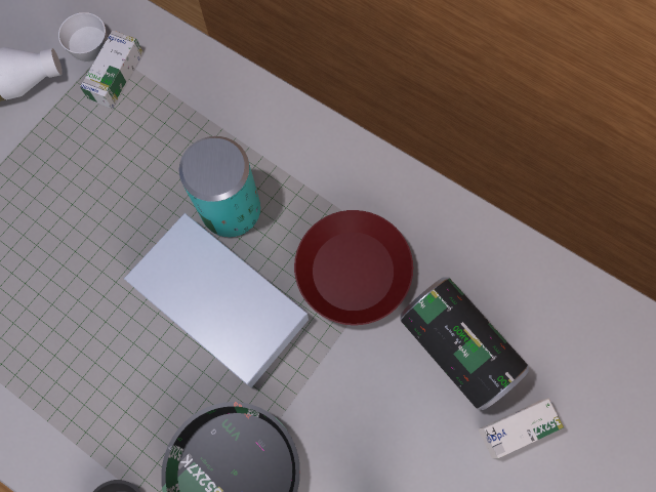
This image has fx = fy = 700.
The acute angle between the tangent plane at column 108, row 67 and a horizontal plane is 0°.
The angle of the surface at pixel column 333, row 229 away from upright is 43°.
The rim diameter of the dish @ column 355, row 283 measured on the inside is 12 cm.
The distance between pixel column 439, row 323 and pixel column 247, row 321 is 19 cm.
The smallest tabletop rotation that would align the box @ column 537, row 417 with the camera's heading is 67°.
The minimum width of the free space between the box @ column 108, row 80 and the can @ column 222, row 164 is 15 cm.
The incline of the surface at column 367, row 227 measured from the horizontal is 48°.
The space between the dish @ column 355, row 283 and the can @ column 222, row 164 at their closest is 6 cm.
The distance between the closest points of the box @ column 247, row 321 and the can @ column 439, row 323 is 9 cm.
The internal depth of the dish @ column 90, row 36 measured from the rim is 2 cm.
